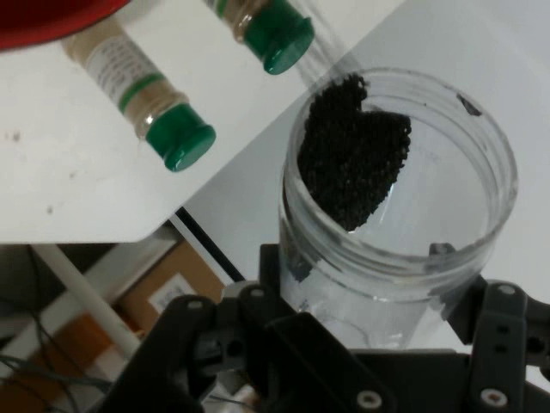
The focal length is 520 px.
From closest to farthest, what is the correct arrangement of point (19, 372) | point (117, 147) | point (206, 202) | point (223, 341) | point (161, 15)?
point (223, 341), point (161, 15), point (117, 147), point (206, 202), point (19, 372)

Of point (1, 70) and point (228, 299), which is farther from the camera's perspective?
point (1, 70)

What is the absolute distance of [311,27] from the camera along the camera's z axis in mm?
287

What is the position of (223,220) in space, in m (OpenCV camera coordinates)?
(-0.106, 0.031, 1.065)

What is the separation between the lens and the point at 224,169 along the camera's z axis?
105.7cm

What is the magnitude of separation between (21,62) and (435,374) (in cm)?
28.7

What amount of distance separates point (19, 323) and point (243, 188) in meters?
0.694

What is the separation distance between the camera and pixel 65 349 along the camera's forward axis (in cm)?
112.4

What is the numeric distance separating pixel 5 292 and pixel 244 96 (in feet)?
3.093

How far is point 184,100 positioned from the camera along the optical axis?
0.303 meters

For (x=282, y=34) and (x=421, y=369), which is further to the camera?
(x=282, y=34)

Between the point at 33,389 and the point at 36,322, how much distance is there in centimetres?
18.0

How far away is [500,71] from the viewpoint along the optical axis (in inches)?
35.27

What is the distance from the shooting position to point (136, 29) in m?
0.352

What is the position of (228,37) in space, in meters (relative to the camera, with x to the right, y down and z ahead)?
(-0.041, -0.145, 0.450)

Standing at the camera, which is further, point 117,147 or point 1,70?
point 117,147

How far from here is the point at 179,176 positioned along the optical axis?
0.642m

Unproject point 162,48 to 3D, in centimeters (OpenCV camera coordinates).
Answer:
(-8.5, -11.8, 39.3)

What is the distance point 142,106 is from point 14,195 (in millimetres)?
179

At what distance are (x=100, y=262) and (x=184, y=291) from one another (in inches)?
8.69

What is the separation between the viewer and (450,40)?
2.970 ft

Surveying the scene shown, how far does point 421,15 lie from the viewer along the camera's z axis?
91.2 cm

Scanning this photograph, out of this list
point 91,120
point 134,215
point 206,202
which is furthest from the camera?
point 206,202
